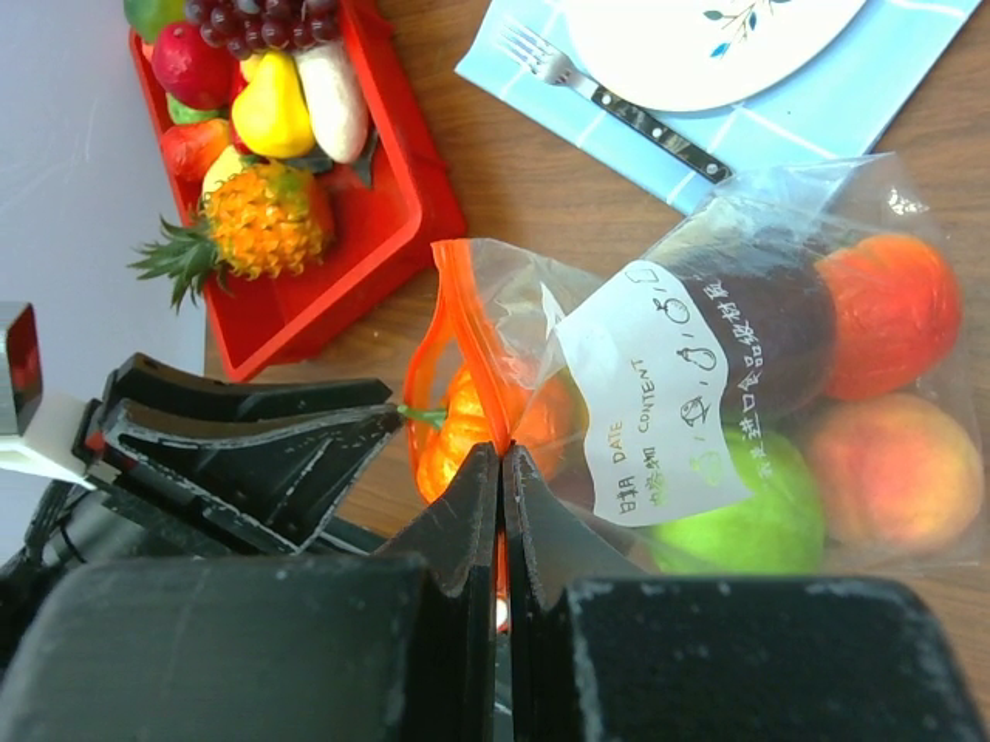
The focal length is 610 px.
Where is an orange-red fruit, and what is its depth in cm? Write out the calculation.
Position in the image: (891, 285)
Edge pixels: (885, 235), (897, 388)
Apparent span = √((897 − 885)² + (388 − 235)²) = 153 px
Real span ≈ 6.9 cm
Depth = focal length × real span / apparent span = 610 × 6.9 / 153 = 27.5 cm
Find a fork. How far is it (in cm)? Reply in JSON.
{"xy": [523, 45], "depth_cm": 46.0}
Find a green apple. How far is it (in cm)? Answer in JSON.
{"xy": [768, 534], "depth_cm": 23.3}
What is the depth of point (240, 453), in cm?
26.0
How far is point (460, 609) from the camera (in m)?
0.043
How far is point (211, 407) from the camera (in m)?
0.286
